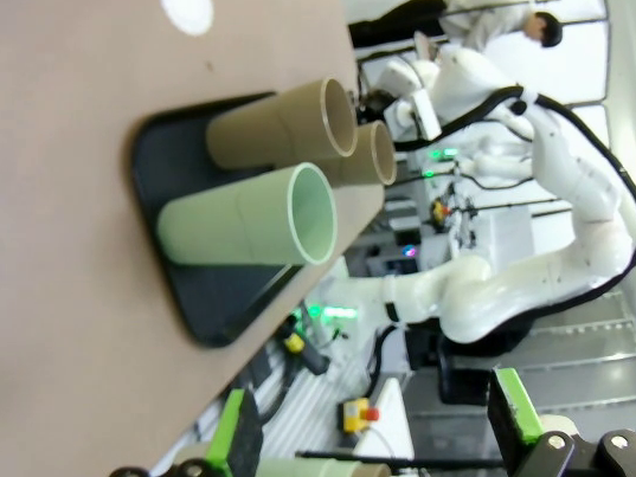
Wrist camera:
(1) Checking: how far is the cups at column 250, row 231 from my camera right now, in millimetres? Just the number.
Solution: 348
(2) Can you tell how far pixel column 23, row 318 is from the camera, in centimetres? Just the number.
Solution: 27.2
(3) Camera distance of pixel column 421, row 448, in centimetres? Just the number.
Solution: 313.0
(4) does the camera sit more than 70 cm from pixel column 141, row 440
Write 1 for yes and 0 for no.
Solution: 0
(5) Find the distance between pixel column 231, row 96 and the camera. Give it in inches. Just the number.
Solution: 21.2
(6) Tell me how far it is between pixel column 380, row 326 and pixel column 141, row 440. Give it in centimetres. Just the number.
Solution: 72.7
